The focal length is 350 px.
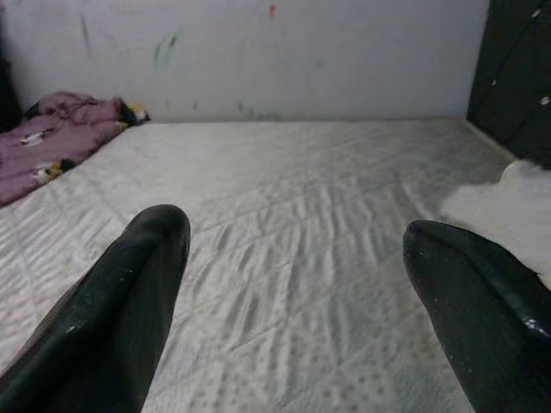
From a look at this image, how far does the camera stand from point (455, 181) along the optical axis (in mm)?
850

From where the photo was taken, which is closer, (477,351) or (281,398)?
(477,351)

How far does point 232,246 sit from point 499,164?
0.737 metres

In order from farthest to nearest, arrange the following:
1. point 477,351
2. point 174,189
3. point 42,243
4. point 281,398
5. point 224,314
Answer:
point 174,189
point 42,243
point 224,314
point 281,398
point 477,351

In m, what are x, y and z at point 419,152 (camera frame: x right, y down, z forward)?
(0.411, -0.154, 1.007)

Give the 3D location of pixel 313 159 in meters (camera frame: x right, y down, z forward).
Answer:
(0.104, -0.134, 1.005)

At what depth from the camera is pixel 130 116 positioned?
138.5 cm

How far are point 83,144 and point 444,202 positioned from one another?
1097 millimetres

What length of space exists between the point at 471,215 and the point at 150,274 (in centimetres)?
57.1

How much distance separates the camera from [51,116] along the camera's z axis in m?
1.376

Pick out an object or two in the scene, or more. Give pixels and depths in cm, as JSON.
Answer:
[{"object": "purple blanket", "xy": [56, 138], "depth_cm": 120.0}]

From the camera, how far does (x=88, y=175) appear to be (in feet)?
3.298

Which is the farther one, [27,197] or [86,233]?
[27,197]

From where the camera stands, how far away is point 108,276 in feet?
0.212

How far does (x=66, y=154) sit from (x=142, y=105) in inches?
17.75

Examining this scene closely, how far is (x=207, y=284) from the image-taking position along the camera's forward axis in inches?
22.37

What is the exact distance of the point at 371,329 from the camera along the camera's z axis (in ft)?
1.568

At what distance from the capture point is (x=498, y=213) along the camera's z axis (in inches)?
19.87
